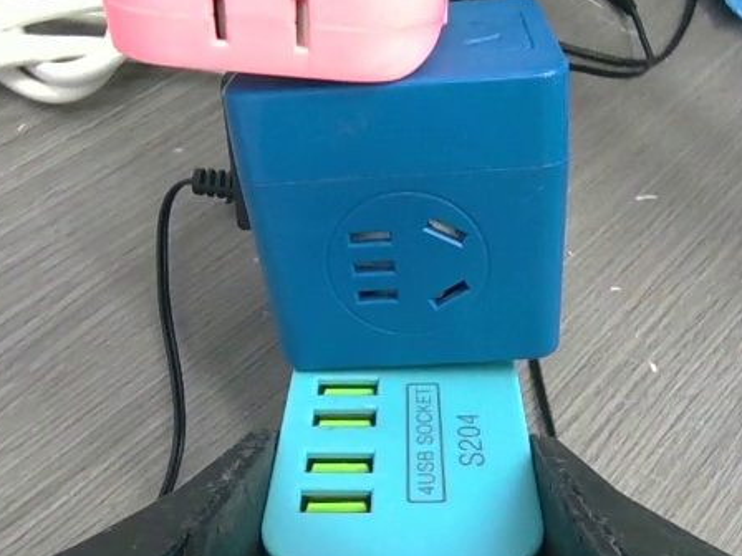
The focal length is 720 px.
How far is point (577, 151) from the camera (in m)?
0.294
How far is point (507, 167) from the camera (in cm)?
12.1
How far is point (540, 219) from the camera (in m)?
0.127
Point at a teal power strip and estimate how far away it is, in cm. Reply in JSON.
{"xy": [401, 517], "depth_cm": 12.1}
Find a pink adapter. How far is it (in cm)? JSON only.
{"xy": [318, 23], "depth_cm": 10.7}
